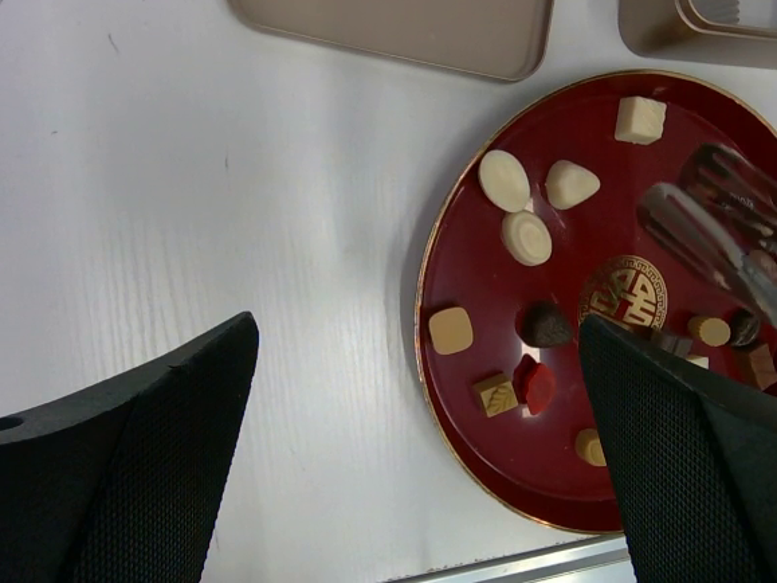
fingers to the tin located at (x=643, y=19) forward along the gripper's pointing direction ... 233 mm
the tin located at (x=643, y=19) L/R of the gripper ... right
